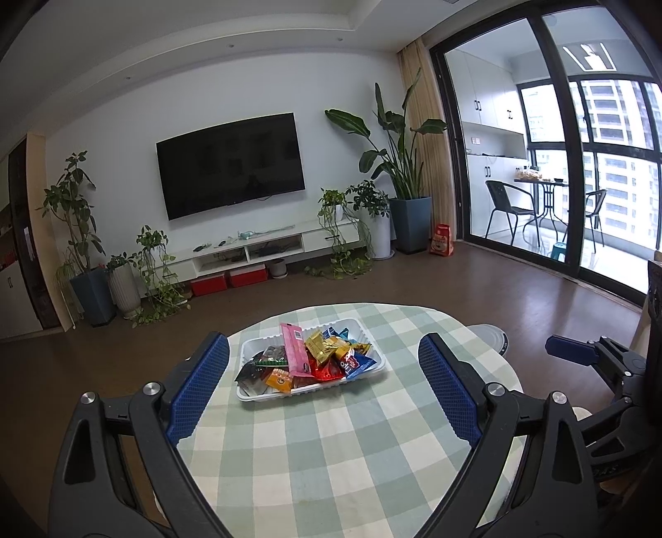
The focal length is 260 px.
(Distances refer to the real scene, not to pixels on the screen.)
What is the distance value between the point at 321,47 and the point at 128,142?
2.373 metres

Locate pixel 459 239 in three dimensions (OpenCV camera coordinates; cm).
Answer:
(173.5, -29.6, 290.4)

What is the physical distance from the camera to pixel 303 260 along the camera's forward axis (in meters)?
2.736

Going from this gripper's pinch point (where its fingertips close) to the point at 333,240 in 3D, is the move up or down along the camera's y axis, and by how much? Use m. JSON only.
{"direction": "up", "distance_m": 0.255}

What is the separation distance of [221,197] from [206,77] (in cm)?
137.7

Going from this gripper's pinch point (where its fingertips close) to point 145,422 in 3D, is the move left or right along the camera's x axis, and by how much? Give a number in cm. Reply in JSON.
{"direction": "left", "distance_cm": 5.9}

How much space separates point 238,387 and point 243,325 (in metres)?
1.368

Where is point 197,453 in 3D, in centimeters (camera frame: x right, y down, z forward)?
(-22.0, 33.4, 31.3)

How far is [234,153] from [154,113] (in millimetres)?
1082

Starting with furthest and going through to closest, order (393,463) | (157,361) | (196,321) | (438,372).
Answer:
(196,321), (157,361), (393,463), (438,372)

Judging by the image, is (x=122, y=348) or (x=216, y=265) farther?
(x=216, y=265)

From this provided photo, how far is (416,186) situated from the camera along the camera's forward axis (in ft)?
8.374

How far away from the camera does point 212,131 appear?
2.082 metres

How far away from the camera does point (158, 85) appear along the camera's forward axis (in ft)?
5.884

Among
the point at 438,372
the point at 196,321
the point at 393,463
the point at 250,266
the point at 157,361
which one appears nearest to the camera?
the point at 438,372

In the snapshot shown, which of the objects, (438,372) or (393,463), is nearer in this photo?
(438,372)

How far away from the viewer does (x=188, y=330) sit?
1.784 meters

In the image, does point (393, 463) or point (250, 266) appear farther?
point (250, 266)

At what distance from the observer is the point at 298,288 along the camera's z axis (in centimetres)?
223.3

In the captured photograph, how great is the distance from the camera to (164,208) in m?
2.208

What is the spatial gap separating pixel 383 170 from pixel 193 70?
2412 millimetres

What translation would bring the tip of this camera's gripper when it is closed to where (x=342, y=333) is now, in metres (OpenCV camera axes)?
(0.044, 0.121, 0.421)

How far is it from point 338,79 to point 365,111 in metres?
0.490

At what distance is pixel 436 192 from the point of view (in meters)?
2.591

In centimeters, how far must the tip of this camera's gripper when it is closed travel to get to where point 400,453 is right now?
31.8

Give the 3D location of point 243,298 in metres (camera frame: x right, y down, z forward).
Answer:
(-0.713, 0.317, 2.199)

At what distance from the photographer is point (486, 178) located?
2626mm
